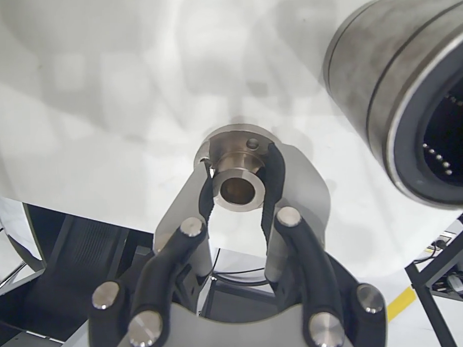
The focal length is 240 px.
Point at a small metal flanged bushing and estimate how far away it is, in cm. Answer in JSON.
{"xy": [233, 190], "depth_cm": 12.9}
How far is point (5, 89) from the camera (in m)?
0.129
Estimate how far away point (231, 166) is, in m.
0.119
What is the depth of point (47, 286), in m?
0.518
